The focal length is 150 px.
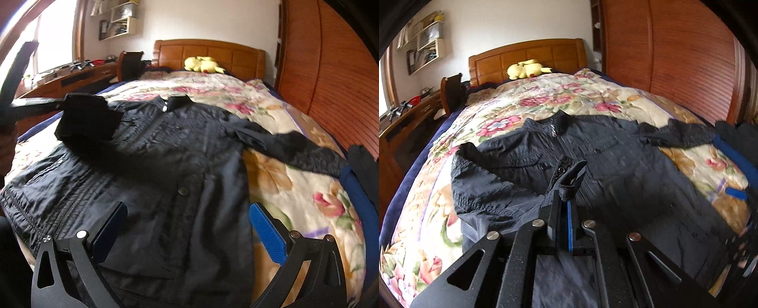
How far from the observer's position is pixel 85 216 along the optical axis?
16.9cm

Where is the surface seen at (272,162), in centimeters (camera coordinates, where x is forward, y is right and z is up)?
(34.9, 22.8, -0.2)

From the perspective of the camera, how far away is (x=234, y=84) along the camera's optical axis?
1.202 metres

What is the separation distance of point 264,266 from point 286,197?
164 mm

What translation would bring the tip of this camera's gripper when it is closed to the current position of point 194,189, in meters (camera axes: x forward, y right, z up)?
(0.116, 0.009, -0.011)

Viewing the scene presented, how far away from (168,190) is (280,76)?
164.8 cm

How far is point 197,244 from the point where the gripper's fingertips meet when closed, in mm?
76

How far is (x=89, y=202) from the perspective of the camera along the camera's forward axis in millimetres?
192

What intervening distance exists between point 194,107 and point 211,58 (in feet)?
4.292

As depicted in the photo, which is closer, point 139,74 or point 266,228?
point 266,228

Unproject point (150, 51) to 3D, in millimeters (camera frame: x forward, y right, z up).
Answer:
(1600, -548, 1578)

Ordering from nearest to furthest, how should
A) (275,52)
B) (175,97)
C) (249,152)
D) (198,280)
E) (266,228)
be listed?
1. (266,228)
2. (198,280)
3. (249,152)
4. (175,97)
5. (275,52)

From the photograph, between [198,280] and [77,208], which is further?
[77,208]

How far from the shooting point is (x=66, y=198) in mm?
179

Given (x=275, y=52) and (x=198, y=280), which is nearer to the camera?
(x=198, y=280)

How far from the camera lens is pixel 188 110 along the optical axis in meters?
0.536

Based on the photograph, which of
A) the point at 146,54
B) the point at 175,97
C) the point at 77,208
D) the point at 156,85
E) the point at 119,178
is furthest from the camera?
the point at 146,54

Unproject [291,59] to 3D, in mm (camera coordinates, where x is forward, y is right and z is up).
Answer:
(849, 961, 955)

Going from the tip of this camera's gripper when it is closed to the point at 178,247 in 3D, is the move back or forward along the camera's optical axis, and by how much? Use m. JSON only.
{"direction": "forward", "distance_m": 0.030}

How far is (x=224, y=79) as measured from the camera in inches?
51.02

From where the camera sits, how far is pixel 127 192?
223 millimetres

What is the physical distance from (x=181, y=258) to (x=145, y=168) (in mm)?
185

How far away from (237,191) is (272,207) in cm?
8.2

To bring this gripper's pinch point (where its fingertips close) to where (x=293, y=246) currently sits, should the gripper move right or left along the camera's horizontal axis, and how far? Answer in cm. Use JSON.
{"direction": "right", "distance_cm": 5.5}

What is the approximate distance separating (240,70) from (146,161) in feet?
5.854

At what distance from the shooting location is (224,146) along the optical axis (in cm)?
35.2

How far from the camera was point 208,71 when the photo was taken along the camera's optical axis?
139.4 centimetres
